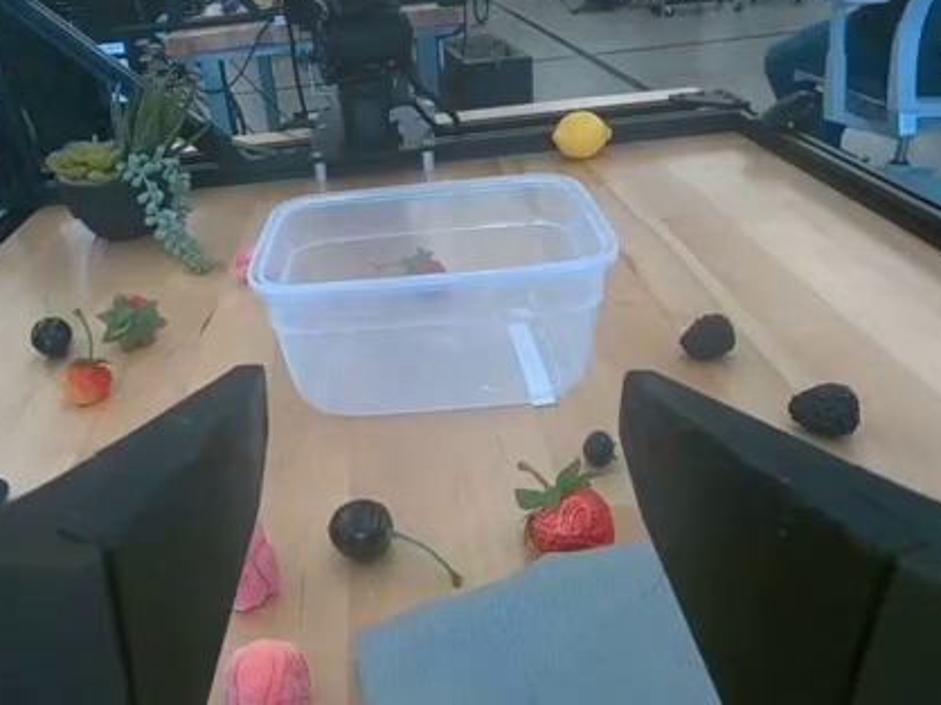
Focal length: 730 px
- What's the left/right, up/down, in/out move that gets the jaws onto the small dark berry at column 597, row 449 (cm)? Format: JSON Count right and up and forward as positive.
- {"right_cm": 8.4, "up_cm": -11.8, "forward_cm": 18.1}
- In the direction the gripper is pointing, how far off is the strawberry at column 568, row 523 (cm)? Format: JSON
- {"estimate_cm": 12.2}
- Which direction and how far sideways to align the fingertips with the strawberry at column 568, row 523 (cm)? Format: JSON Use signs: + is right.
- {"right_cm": 5.7}
